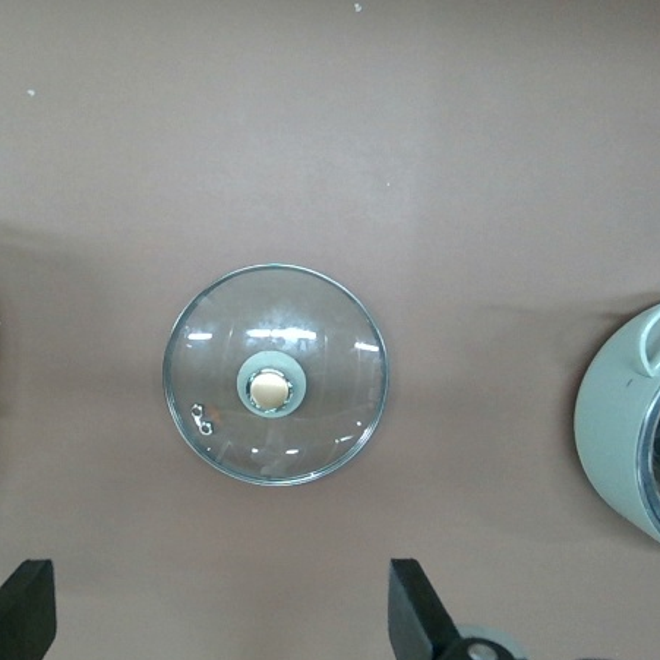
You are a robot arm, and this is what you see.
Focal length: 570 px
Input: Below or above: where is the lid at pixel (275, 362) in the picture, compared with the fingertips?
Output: above
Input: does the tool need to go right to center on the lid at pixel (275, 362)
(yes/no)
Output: yes
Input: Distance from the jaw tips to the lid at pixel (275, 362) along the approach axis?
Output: about 40.6 centimeters
